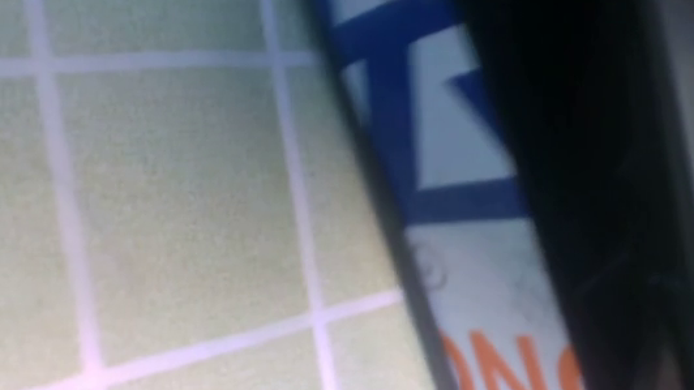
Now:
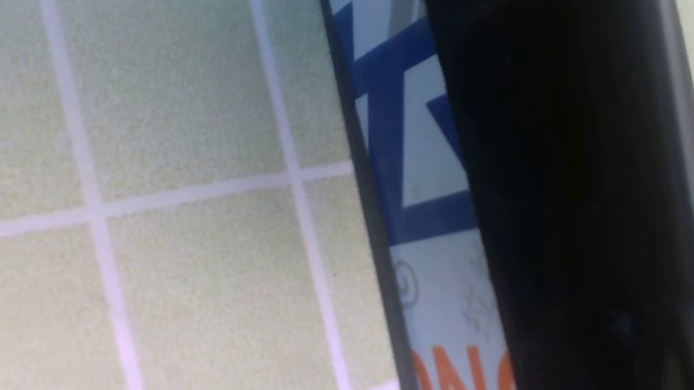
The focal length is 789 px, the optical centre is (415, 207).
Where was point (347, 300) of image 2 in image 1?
[324, 204]
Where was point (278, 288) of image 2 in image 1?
[250, 182]
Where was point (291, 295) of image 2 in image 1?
[264, 191]
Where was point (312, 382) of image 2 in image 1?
[280, 290]
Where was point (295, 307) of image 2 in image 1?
[267, 204]
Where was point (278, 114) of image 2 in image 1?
out of view
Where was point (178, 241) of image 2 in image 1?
[138, 113]
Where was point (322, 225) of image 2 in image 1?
[303, 117]
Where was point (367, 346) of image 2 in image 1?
[342, 257]
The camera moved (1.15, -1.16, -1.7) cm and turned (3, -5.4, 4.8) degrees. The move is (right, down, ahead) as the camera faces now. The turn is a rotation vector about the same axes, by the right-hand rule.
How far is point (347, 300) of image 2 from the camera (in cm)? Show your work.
Same point in image 1: (324, 204)
Lens distortion: small
With the camera's turn undone = (324, 204) rotated by (-3, 5.4, -4.8) degrees = (400, 250)
Disparity in x = 400 - 347 = 53 px
Pixels from centre = 400 - 415 = -15 px
Depth = (focal length * move right - pixels from centre * move ahead) / disparity = (789 * 1.15 - (-15) * (-1.7)) / 53 = (907.35 - 25.5) / 53 = 881.85 / 53 = 16.6 cm
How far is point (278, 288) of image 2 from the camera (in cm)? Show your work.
Same point in image 1: (250, 182)
Lens distortion: small
With the camera's turn undone = (250, 182) rotated by (-3, 5.4, -4.8) degrees = (326, 234)
Disparity in y = 234 - 288 = -54 px
Pixels from centre = 234 - 207 = 27 px
Depth = (focal length * move down - pixels from centre * move ahead) / disparity = (789 * (-1.16) - 27 * (-1.7)) / (-54) = (-915.24 - (-45.9)) / (-54) = -869.34 / (-54) = 16.1 cm
